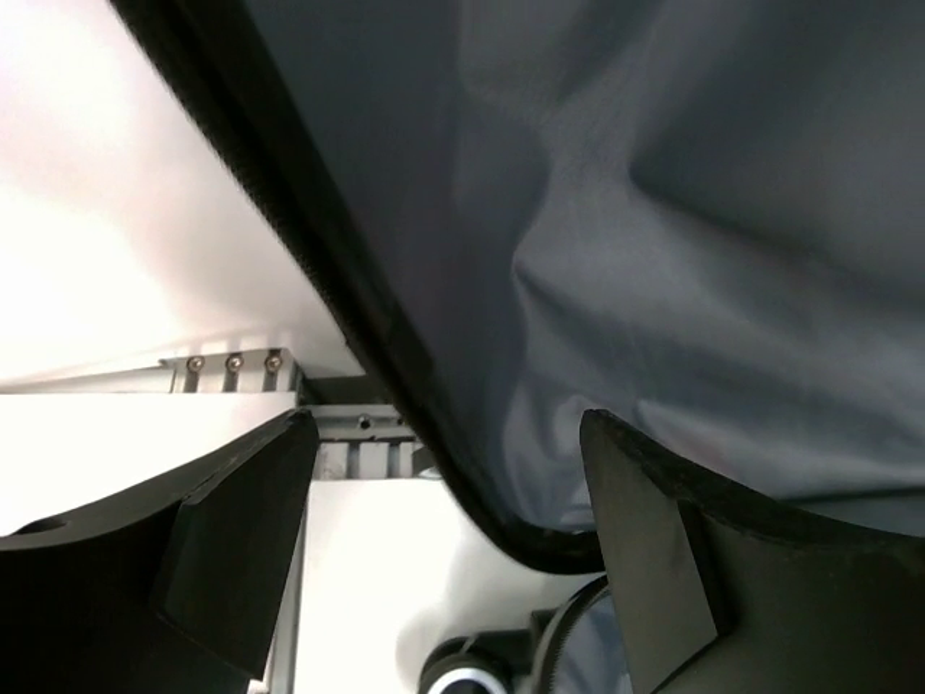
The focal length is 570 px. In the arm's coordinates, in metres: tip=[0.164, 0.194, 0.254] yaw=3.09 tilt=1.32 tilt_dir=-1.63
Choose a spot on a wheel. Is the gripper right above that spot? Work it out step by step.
Wheel: pixel (477, 673)
Where the gripper would land: (452, 481)
Gap right in the picture ≈ 0.010 m
Gap up in the picture ≈ -0.078 m
Picture right, in the arm's axes = (cos(yaw), sin(yaw)) = (cos(3.09), sin(3.09)) = (-0.999, 0.052)
Picture up, in the arm's axes = (-sin(yaw), cos(yaw)) = (-0.052, -0.999)
Move = gap right · picture right + gap up · picture up = 0.010 · (-0.999, 0.052) + (-0.078) · (-0.052, -0.999) = (-0.006, 0.078) m
Goal = tip + move = (0.164, 0.194) + (-0.006, 0.078) = (0.158, 0.272) m
Length of the move = √((-0.006)² + 0.078²) = 0.078 m
Lined up (within 0.02 m)? 0.078 ≥ 0.02, so no
